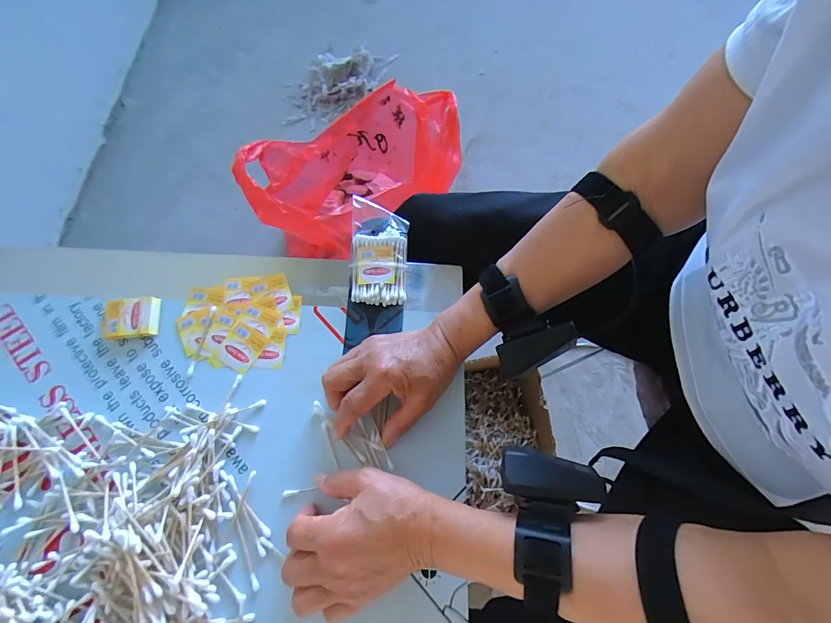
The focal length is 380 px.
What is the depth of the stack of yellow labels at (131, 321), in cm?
38.2
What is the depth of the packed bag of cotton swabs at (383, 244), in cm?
41.9
